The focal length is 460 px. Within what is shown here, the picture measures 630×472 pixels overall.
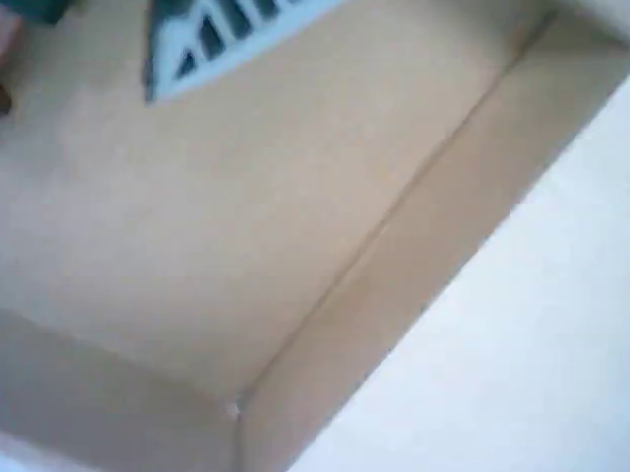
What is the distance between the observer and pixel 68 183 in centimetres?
12.2

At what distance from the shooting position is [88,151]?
12.0 centimetres

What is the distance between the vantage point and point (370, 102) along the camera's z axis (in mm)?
123

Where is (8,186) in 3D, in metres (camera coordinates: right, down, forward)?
(-0.081, -0.013, 0.121)

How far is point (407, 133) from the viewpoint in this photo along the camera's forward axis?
129 mm

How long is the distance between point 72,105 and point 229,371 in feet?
0.317

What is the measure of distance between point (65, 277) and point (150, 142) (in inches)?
1.95

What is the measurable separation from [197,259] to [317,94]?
60 millimetres

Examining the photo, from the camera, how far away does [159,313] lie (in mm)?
144

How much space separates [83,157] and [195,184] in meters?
0.029

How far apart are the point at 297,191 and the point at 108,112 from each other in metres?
0.053

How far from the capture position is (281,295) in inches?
5.80

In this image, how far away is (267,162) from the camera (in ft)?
0.416

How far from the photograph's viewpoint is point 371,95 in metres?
0.123

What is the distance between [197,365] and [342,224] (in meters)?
0.070

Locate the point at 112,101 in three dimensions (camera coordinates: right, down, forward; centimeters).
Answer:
(-5.1, -3.4, 11.5)

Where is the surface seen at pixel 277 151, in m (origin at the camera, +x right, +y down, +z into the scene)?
(-0.010, -0.023, 0.126)

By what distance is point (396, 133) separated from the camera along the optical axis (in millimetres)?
128
